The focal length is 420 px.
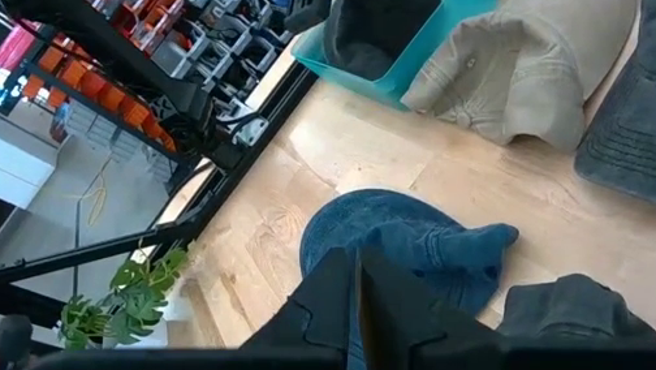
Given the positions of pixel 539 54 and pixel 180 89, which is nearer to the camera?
pixel 539 54

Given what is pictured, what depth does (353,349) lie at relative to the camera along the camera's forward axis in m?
0.092

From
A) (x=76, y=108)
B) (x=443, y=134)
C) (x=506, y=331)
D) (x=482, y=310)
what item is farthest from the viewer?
(x=76, y=108)

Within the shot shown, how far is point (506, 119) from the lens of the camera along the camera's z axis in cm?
35.5

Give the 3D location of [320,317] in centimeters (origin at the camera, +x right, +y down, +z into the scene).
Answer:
(-0.1, 2.1, 6.7)

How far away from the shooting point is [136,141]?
8.706ft

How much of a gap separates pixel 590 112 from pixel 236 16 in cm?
209.1

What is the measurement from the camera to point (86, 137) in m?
2.518

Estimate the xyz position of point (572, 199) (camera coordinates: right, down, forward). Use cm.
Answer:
(18.6, 1.2, 33.2)

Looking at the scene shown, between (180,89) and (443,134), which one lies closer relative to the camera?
(443,134)

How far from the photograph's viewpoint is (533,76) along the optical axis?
344 mm

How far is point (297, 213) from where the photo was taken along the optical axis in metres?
0.550

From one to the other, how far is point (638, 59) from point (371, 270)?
334mm

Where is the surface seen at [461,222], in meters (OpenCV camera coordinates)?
(0.119, 0.033, 0.384)

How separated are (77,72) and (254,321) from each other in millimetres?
2370

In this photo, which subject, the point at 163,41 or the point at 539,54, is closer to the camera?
the point at 539,54

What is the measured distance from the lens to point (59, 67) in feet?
7.323

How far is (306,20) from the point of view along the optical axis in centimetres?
41.6

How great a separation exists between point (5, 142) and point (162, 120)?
16.704 feet

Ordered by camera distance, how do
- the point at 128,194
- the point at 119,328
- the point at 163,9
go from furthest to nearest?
1. the point at 128,194
2. the point at 163,9
3. the point at 119,328

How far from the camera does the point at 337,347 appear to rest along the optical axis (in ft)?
0.189

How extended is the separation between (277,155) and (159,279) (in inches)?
9.99

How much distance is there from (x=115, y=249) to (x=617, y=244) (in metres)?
0.627
